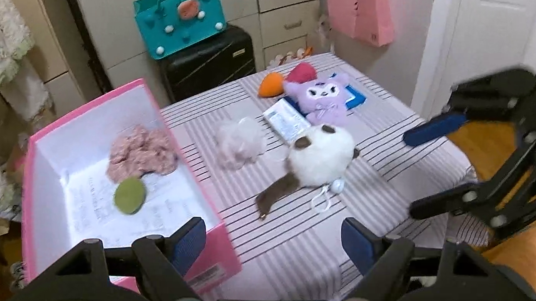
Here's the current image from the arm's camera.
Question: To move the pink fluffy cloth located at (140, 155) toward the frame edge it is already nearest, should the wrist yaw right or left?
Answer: right

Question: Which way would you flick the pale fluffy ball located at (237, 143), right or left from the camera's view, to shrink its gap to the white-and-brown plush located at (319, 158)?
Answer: right

